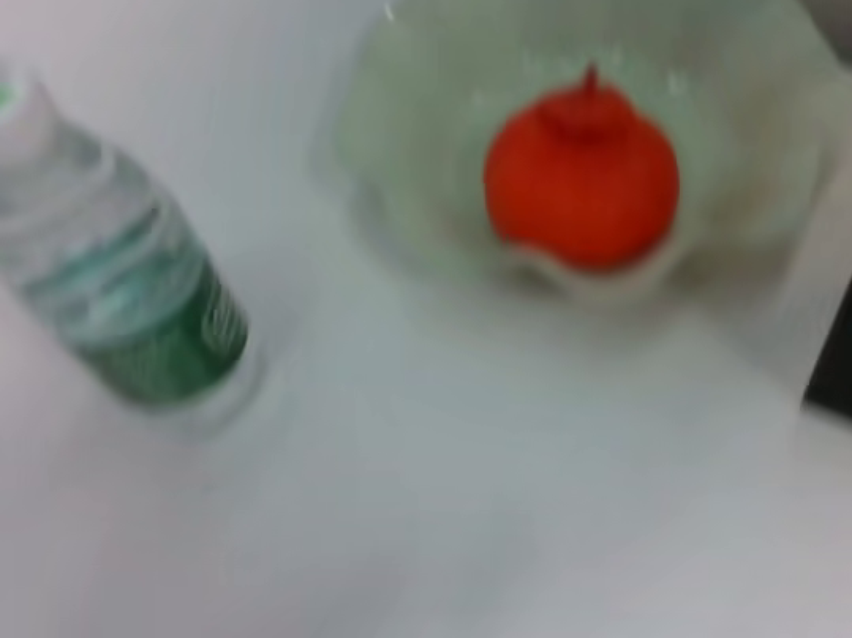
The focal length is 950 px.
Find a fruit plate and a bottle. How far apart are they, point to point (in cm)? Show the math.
Fruit plate: at (761, 54), depth ≈ 44.0 cm
Bottle: at (131, 286), depth ≈ 31.1 cm
Offset in the image plane ≈ 25.7 cm
Depth offset = 44.0 - 31.1 = 12.9 cm
Straight-line distance = sqrt(offset in the image plane^2 + depth offset^2) = sqrt(25.7^2 + 12.9^2) = 28.8 cm
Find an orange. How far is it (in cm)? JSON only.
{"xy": [584, 180], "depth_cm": 38.4}
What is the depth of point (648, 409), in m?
0.38
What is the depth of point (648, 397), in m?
0.39
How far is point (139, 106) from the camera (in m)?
0.50
